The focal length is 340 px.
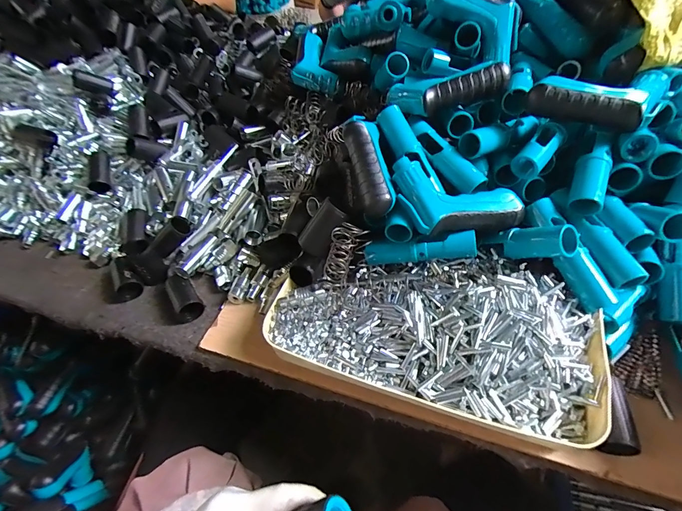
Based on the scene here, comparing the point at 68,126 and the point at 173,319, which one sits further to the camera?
the point at 68,126

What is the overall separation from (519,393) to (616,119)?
283 millimetres

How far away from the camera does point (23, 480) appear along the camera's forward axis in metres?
0.572

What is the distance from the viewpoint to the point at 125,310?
470mm

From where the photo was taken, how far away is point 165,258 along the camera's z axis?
1.635 ft

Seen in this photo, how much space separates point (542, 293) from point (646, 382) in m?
0.136

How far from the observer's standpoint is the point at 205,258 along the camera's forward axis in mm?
472

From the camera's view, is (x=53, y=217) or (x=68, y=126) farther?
(x=68, y=126)

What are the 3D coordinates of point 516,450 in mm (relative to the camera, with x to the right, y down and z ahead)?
(164, 182, 319)

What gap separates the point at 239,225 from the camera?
49.8 cm

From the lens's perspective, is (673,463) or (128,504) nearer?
(673,463)

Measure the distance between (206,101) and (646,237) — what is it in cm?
75.3

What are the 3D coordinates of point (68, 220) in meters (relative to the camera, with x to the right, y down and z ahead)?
(-0.445, -0.058, 0.558)

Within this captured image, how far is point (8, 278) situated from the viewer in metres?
0.521

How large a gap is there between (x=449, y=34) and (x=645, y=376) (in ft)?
1.505

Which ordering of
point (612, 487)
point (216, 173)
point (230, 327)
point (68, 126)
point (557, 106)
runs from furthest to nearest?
point (68, 126) → point (216, 173) → point (230, 327) → point (557, 106) → point (612, 487)

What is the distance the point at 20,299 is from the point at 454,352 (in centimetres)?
62.0

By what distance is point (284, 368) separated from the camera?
378mm

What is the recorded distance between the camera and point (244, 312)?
0.443 metres

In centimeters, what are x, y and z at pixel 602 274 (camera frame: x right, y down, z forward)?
(25.0, 1.8, 32.6)

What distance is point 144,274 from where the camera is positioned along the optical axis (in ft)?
1.556

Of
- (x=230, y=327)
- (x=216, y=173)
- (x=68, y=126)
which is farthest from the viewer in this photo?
(x=68, y=126)

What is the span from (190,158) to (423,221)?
1.608 feet
